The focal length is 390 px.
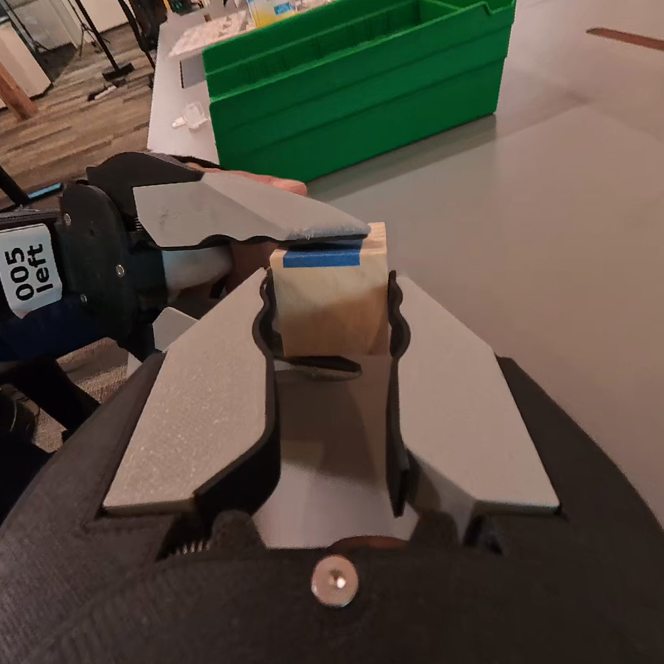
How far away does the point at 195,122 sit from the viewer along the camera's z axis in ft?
1.918

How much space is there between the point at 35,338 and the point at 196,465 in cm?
38.7

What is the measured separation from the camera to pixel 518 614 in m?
0.049

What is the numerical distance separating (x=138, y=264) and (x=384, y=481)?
0.155m

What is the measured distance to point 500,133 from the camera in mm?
368

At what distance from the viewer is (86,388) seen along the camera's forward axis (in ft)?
4.576

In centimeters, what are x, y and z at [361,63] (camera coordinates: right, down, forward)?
(2.4, -22.7, 31.9)

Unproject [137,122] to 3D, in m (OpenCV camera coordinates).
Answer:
(-1.619, -1.751, 3.167)

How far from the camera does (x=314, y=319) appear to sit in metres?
0.138

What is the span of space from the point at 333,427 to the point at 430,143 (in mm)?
313

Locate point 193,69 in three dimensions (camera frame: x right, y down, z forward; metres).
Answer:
(-0.302, -0.572, 0.822)

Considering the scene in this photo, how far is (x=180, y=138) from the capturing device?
57.1 cm

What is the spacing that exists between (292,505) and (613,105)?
435 millimetres

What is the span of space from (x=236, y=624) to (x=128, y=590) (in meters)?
0.014

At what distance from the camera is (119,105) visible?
361.6cm

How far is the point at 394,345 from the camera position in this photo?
0.109 metres

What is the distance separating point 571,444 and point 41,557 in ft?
0.285

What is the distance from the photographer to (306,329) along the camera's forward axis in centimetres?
14.1
